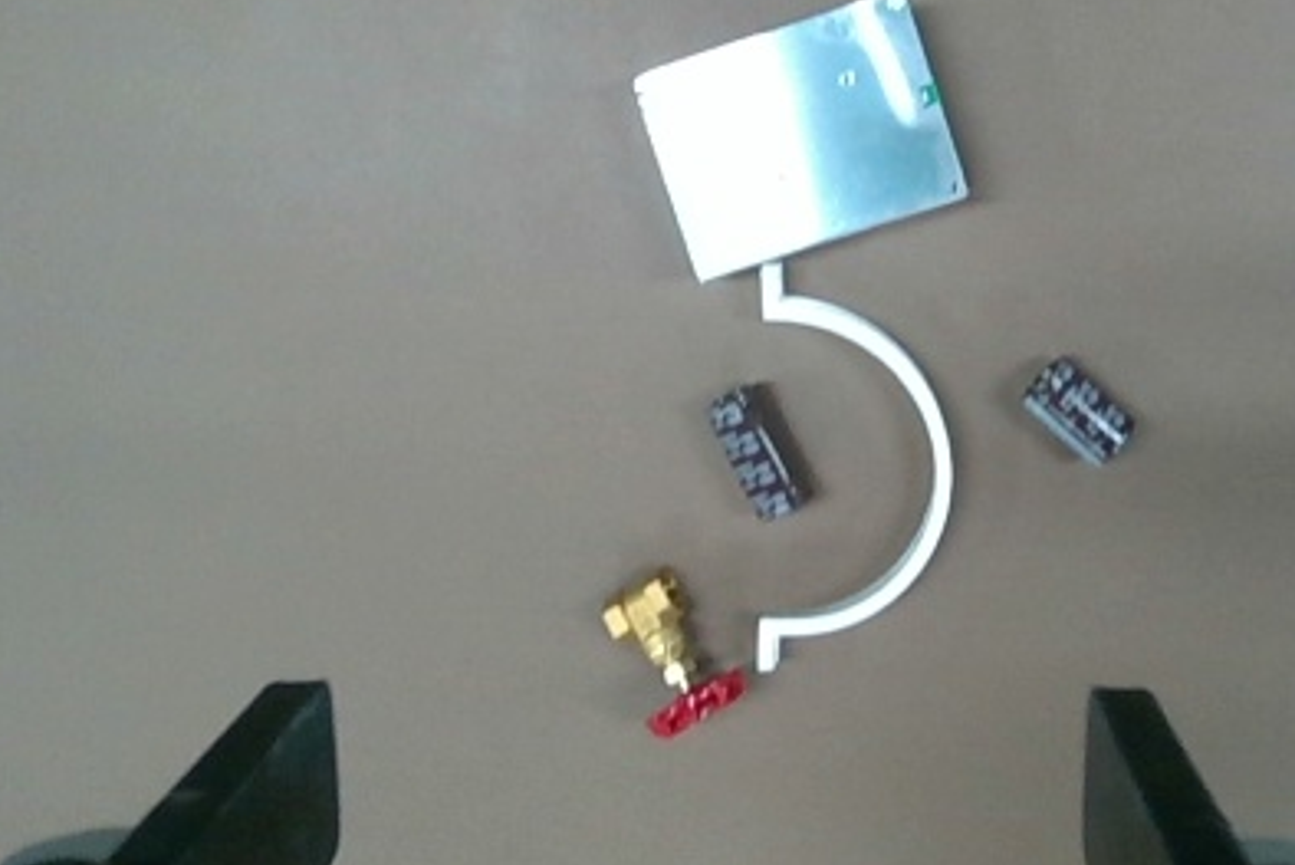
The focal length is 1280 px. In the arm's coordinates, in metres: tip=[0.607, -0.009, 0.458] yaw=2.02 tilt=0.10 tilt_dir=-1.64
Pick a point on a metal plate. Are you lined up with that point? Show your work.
Metal plate: pixel (797, 139)
Spot straight below the gripper: (849, 364)
Offset right in the picture ~ -0.022 m
Offset up in the picture ~ 0.107 m
Picture right, in the arm's axes = (cos(yaw), sin(yaw)) = (cos(2.02), sin(2.02)) = (-0.434, 0.901)
Picture up, in the arm's axes = (-sin(yaw), cos(yaw)) = (-0.901, -0.434)
Move = offset right * picture right + offset up * picture up = -0.022 * (-0.434, 0.901) + 0.107 * (-0.901, -0.434) = (-0.087, -0.066) m
Goal = tip + move = (0.607, -0.009) + (-0.087, -0.066) = (0.520, -0.075) m
Distance to move = sqrt((-0.087)**2 + (-0.066)**2) = 0.109 m
Lined up (within 0.02 m)? 0.109 >= 0.02, so no
